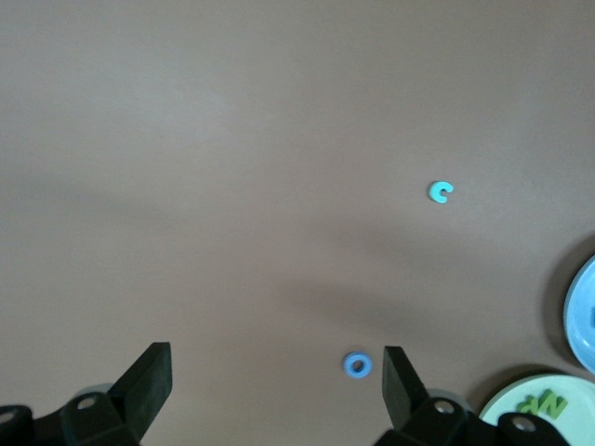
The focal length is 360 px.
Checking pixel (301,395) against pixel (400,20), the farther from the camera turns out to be pixel (301,395).
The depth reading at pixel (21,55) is 37.8 centimeters.
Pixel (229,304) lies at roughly 43.1 centimeters from the camera.
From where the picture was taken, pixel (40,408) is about 44.7 centimeters away.
